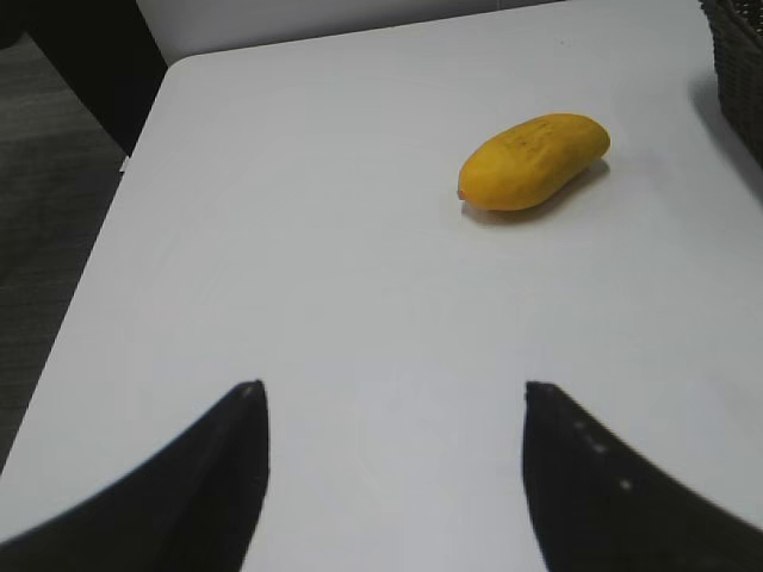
**Question:** Can you estimate how wide the yellow-orange fruit at column 534, row 162 actually is?
**Answer:** 6.0 centimetres.

**Question:** Roughly how far is the basket at column 736, row 36 from the yellow-orange fruit at column 534, row 162 in the actual scene?
**Answer:** 15.4 centimetres.

**Question:** Find the depth of the basket at column 736, row 36.
**Answer:** 39.6 centimetres.

**Question:** Along the viewing direction, how far away is the yellow-orange fruit at column 534, row 162?
**Answer:** 41.4 centimetres.

